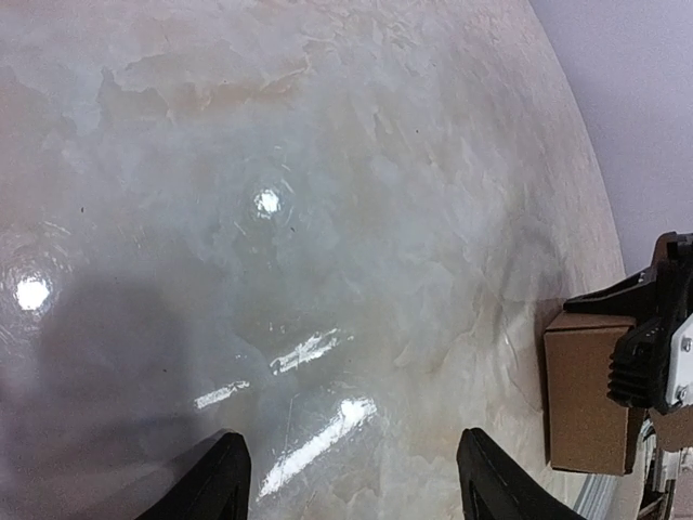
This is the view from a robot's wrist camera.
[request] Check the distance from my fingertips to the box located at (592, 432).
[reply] 8.0 in
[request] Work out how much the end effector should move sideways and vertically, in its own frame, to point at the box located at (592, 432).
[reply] right by 6.4 in, down by 4.1 in
